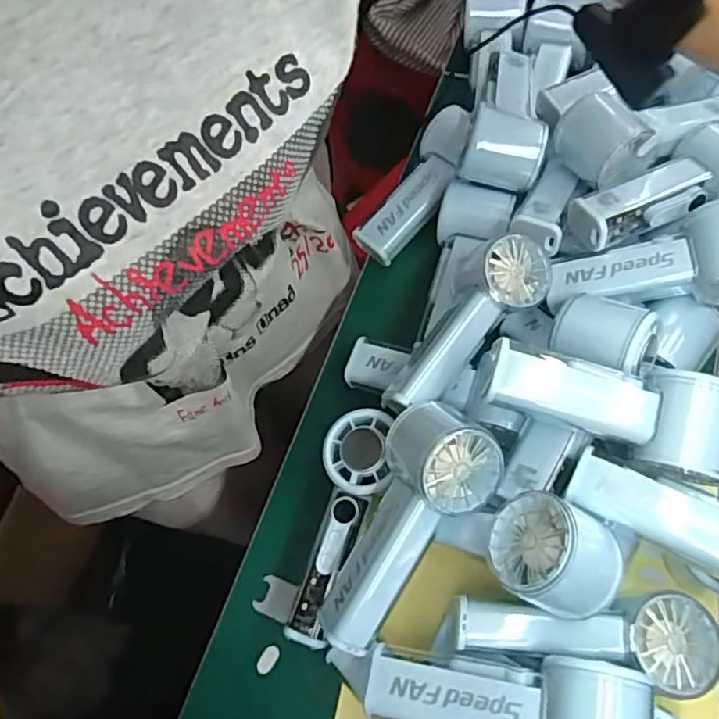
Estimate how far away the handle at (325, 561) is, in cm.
41.2
